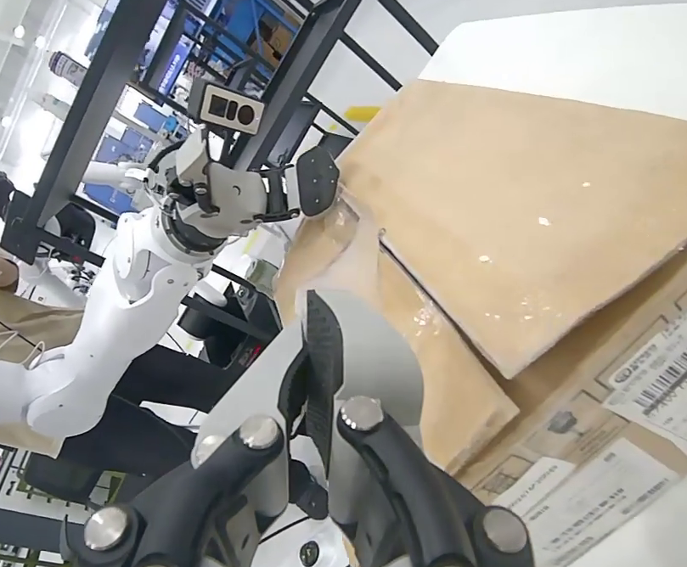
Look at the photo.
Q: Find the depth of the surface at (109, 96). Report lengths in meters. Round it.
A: approximately 0.85 meters
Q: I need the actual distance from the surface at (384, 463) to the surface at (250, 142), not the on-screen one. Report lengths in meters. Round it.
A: approximately 1.04 meters
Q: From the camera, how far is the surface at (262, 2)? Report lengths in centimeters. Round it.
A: approximately 285 centimeters
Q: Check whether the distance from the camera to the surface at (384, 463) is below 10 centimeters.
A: yes
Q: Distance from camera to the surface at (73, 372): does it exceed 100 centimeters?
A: no
